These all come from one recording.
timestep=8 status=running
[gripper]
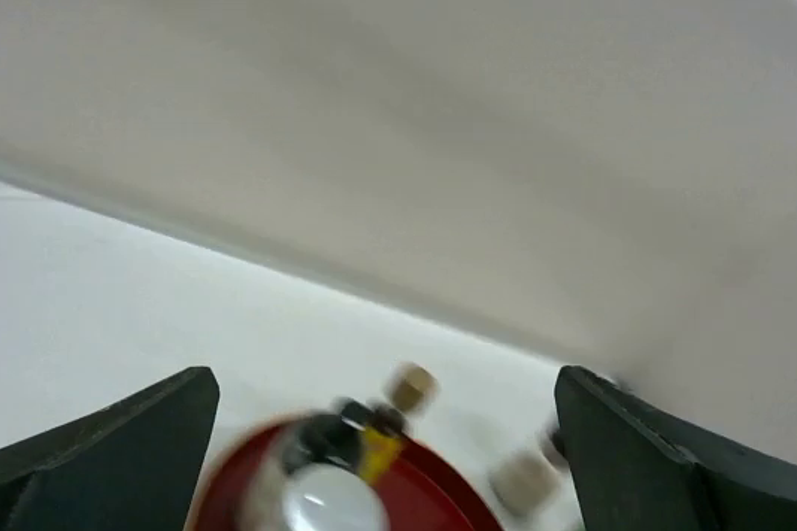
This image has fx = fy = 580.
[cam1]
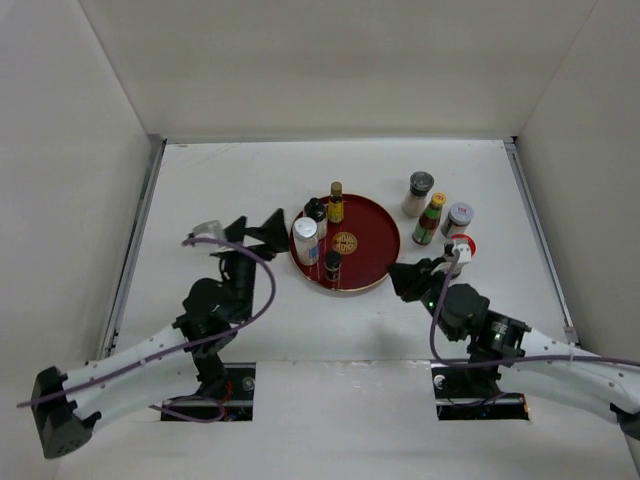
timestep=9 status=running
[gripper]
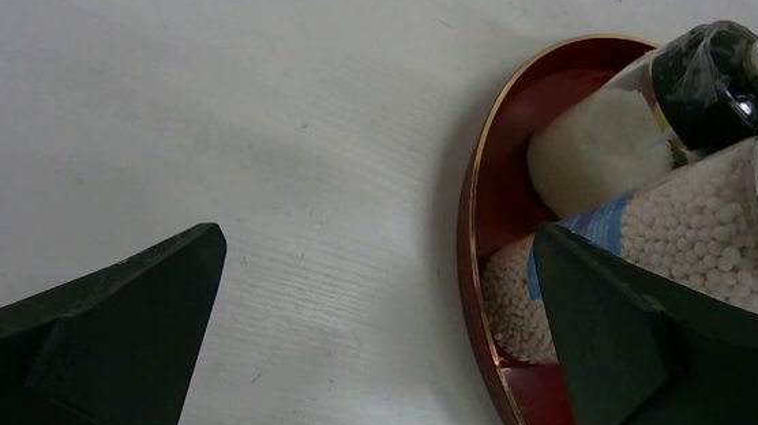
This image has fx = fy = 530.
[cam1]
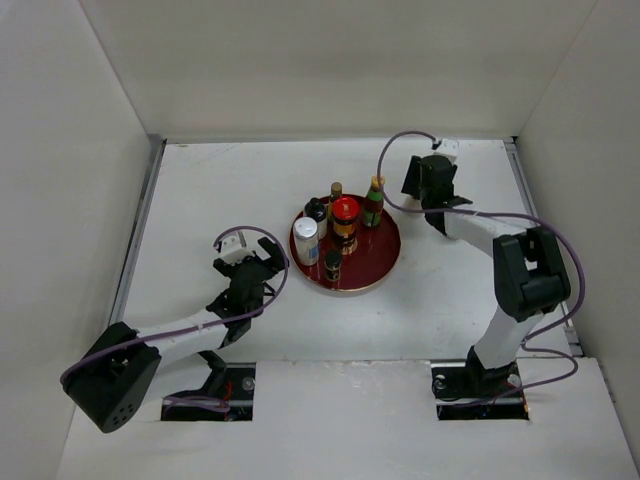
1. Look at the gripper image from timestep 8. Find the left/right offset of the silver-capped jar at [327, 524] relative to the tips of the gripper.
It's 3.3 centimetres left.
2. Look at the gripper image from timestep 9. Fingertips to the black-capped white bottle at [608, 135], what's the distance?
Close to 14.3 centimetres.
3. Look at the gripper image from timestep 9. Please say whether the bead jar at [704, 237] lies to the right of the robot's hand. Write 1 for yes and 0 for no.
1
